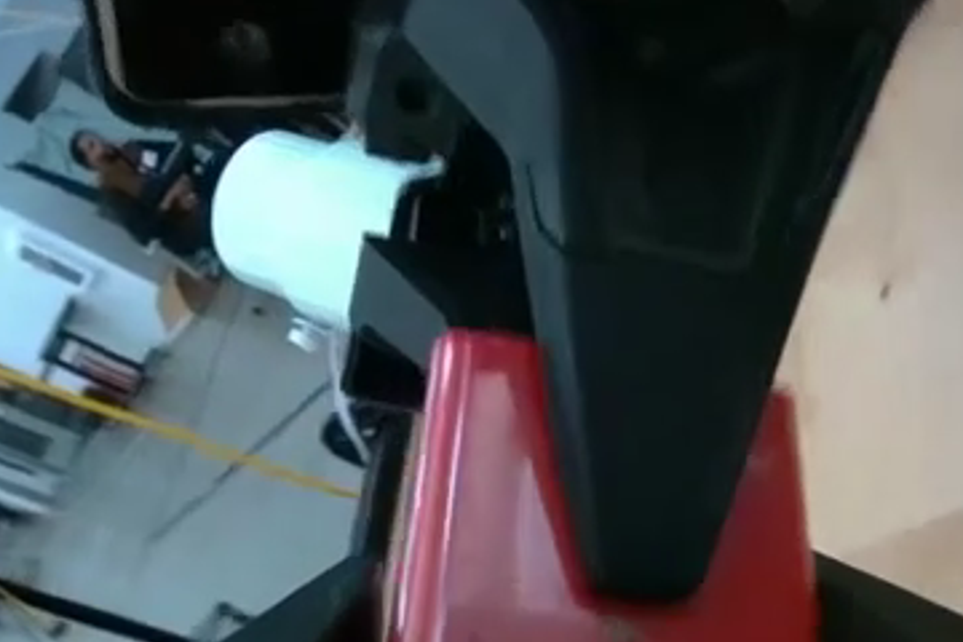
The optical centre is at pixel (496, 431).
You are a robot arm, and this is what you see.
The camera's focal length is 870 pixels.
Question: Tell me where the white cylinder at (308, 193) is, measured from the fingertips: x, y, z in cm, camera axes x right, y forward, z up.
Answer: (-10.6, 33.3, 14.1)

